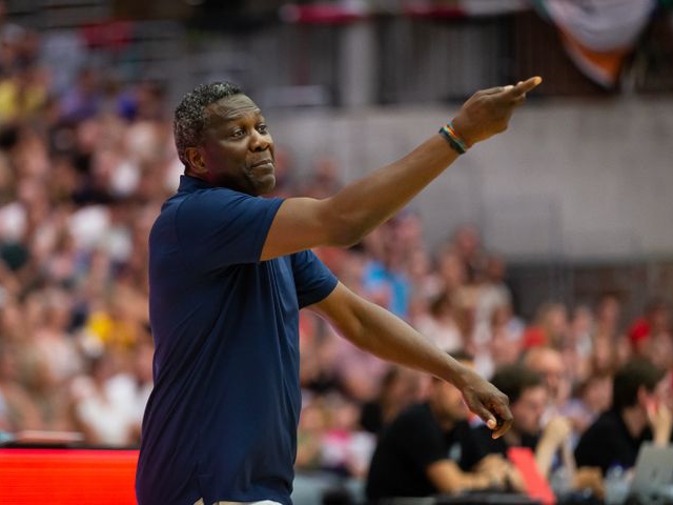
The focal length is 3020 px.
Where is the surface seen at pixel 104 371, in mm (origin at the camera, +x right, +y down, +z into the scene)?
(-1736, 894, 22641)

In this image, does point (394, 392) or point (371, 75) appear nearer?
point (394, 392)

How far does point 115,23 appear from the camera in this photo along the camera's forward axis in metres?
34.2

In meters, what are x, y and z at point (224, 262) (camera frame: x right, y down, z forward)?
(-0.31, 0.03, 8.44)

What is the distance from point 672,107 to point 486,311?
4.45 meters

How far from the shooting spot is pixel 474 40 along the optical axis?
31.9 m

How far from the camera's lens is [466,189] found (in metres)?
30.9

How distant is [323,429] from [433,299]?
3.34 meters

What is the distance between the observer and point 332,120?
31766mm

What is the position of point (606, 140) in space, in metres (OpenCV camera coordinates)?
(2.77, -1.15, 31.08)

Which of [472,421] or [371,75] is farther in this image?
[371,75]

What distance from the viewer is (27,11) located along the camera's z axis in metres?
34.8

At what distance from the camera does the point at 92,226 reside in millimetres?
26970

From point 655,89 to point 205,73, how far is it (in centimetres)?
483

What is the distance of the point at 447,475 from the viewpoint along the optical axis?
52.7 ft

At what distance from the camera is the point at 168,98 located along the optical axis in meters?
32.4

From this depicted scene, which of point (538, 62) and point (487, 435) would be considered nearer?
point (487, 435)

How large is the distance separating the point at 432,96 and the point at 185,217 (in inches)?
923

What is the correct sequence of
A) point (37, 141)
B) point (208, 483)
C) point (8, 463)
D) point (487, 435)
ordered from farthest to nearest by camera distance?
1. point (37, 141)
2. point (487, 435)
3. point (8, 463)
4. point (208, 483)

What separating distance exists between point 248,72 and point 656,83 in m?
4.41

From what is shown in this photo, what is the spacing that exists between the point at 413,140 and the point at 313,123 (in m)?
1.15

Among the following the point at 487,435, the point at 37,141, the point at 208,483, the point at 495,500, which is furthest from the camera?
the point at 37,141

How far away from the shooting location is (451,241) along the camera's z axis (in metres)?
29.4
